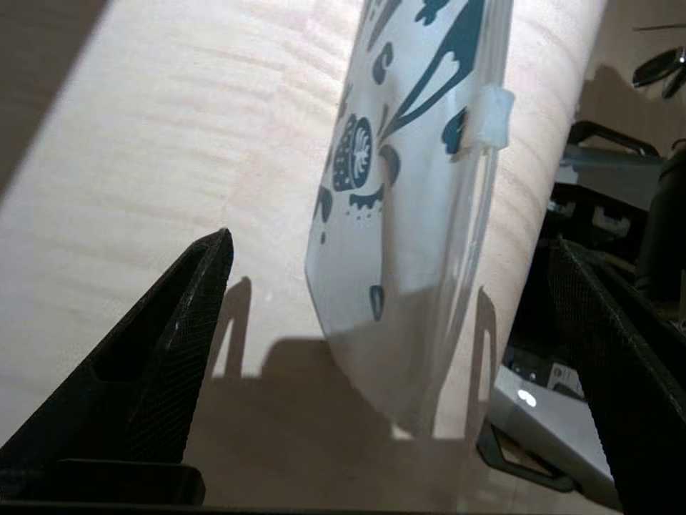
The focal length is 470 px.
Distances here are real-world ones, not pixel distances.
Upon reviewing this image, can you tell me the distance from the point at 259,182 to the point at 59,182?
0.07 meters

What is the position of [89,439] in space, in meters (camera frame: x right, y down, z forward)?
(-0.036, 0.026, 0.066)

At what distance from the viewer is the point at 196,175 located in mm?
182

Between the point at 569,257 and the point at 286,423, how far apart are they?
112mm

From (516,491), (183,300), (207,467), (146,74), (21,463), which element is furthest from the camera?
(516,491)

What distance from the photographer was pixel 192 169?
0.18 m

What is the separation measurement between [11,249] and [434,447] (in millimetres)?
173

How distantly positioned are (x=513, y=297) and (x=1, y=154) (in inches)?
8.19

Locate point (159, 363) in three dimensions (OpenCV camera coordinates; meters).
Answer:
(-0.031, 0.018, 0.079)

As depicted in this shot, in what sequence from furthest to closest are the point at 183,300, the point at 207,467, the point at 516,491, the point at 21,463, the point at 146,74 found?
1. the point at 516,491
2. the point at 146,74
3. the point at 207,467
4. the point at 183,300
5. the point at 21,463

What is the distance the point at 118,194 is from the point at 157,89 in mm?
45

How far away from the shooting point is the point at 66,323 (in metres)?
0.17

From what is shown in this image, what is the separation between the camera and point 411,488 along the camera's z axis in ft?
0.55

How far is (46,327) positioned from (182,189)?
0.227 ft

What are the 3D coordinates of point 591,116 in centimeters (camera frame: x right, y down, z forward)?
(52.6, -29.7, 97.0)

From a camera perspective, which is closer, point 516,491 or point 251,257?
point 251,257

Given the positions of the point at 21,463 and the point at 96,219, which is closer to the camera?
the point at 21,463

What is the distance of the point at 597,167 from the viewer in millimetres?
730

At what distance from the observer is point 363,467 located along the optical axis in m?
0.17

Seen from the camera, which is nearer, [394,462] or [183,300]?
[183,300]

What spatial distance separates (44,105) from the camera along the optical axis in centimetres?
18.4

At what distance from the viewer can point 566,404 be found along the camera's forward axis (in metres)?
0.67

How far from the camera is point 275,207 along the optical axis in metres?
0.18
